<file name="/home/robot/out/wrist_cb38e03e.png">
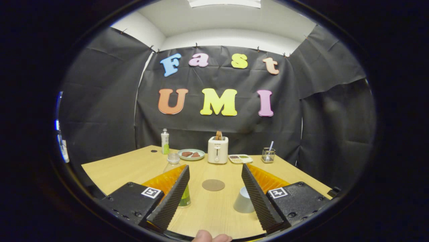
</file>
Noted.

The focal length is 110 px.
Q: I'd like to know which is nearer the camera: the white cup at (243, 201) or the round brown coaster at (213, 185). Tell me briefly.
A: The white cup, I think.
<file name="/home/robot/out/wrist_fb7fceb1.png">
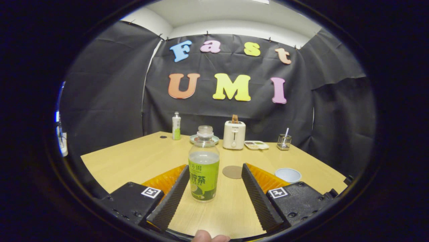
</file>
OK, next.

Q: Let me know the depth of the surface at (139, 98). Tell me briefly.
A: The depth is 77.4 cm.
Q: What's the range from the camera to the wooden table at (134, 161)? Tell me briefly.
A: The camera is 29.6 cm from the wooden table at (134, 161).
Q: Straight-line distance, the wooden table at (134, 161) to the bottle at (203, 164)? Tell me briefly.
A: Estimated: 34.6 cm.
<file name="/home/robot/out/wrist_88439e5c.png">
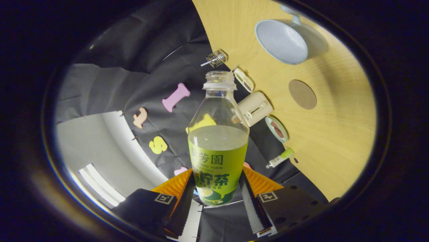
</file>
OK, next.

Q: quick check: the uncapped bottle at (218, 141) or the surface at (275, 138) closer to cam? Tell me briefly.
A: Pretty sure it's the uncapped bottle at (218, 141).
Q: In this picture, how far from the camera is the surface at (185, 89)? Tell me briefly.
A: Roughly 87.0 cm from the viewpoint.
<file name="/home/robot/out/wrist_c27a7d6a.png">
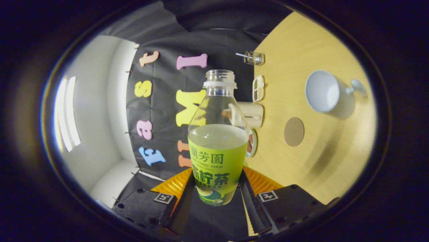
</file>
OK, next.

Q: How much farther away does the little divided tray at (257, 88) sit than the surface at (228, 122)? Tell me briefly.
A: The gap is 52.0 cm.
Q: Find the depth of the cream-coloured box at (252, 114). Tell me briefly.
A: Depth: 51.0 cm.
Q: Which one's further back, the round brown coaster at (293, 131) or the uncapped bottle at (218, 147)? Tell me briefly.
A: The round brown coaster is further away.
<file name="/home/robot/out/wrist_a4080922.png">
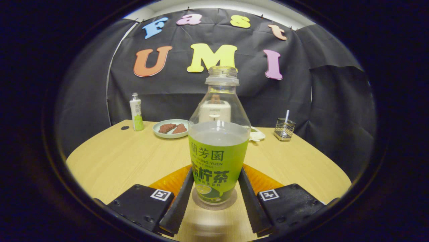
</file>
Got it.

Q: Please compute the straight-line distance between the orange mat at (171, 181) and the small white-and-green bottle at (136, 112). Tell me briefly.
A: Just about 46.9 cm.
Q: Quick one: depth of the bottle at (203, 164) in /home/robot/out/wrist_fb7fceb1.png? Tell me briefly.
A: It's roughly 15.7 cm from the lens.
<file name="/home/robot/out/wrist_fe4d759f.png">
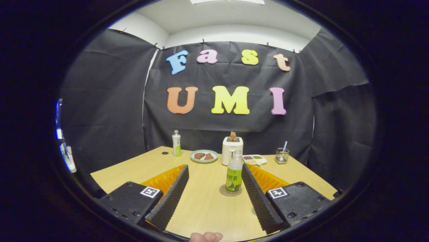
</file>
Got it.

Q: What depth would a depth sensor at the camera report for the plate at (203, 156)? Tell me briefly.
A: About 72.0 cm.
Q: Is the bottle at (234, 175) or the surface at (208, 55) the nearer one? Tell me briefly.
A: Looks like the bottle at (234, 175).
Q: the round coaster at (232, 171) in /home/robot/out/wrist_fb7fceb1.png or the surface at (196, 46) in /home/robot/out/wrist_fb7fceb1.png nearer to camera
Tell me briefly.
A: The round coaster at (232, 171) in /home/robot/out/wrist_fb7fceb1.png sits closer.
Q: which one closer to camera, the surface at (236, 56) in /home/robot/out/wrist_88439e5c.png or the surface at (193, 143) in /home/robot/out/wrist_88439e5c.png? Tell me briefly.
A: The surface at (193, 143) in /home/robot/out/wrist_88439e5c.png, by the look of it.
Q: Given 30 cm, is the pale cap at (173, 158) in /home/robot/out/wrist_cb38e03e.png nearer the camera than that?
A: Yes
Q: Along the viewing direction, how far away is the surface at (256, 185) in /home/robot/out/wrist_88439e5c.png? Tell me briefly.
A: Looks like 8.4 cm.
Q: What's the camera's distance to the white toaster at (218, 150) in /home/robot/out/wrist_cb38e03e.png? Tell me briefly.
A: Estimated at 61.2 cm.
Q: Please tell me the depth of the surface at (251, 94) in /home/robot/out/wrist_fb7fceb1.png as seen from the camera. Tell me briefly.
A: Somewhere near 91.5 cm.
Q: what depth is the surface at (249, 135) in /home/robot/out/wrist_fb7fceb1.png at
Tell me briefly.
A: Close to 91.8 cm.
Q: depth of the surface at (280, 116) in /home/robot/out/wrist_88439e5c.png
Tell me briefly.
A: I'd estimate 57.3 cm.
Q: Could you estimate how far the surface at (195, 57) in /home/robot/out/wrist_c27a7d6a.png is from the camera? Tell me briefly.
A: It's roughly 75.8 cm from the lens.
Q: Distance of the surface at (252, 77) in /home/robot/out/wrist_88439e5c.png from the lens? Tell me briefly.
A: I'd say 52.4 cm.
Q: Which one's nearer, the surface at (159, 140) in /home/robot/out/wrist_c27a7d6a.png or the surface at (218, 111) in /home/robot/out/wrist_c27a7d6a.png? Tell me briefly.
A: It's the surface at (218, 111) in /home/robot/out/wrist_c27a7d6a.png.
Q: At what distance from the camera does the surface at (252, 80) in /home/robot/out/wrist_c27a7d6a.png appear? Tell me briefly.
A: I'd estimate 76.7 cm.
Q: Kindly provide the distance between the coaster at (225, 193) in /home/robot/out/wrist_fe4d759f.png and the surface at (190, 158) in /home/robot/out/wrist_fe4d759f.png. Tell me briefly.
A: Best guess: 41.0 cm.
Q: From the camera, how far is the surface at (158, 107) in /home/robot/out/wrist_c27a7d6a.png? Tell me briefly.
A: Looks like 90.4 cm.
